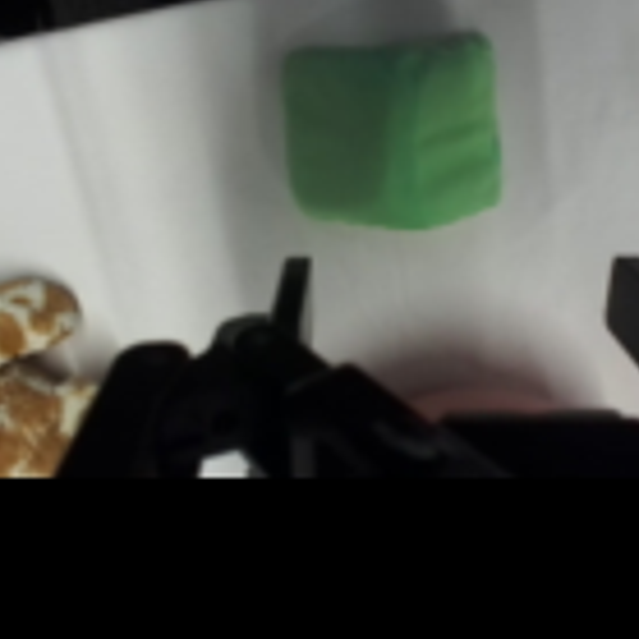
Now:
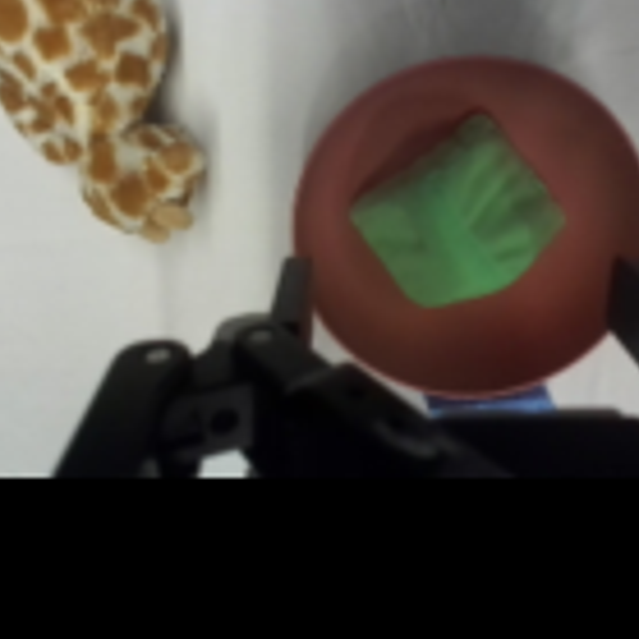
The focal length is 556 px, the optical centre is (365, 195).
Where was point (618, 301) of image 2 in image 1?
on the gripper
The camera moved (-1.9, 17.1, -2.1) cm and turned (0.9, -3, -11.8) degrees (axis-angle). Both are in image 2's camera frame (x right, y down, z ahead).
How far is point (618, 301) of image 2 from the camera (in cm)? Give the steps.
In image 1: it moves with the camera, so can't triangulate
Depth by eye: about 14.7 cm
